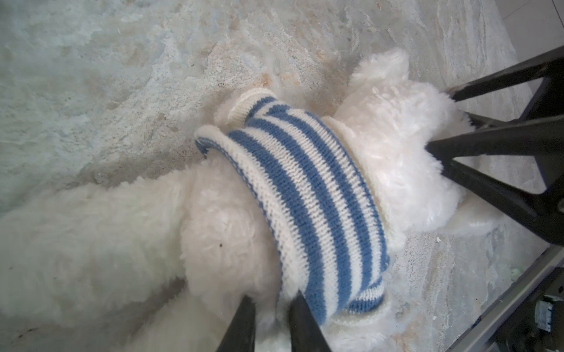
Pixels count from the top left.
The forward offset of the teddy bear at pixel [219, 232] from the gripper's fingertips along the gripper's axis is 13 millimeters.
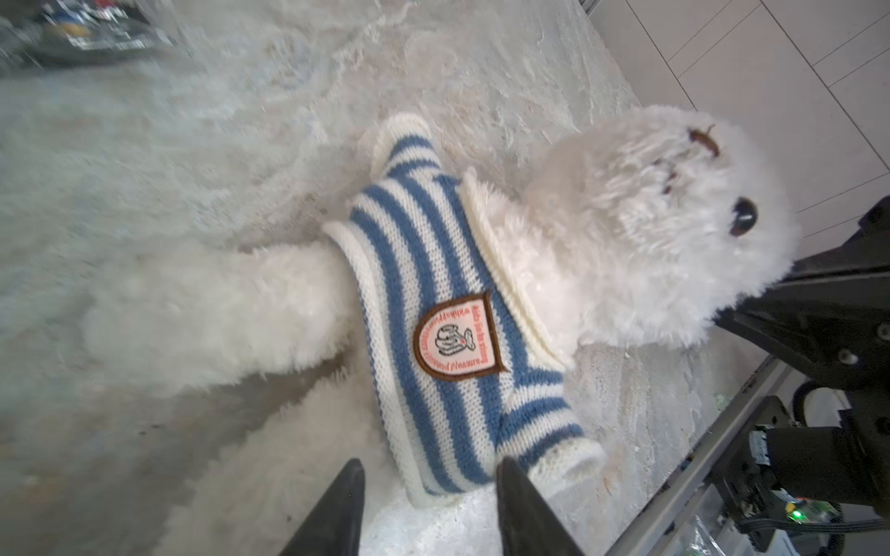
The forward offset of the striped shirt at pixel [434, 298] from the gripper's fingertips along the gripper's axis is 61 millimeters.
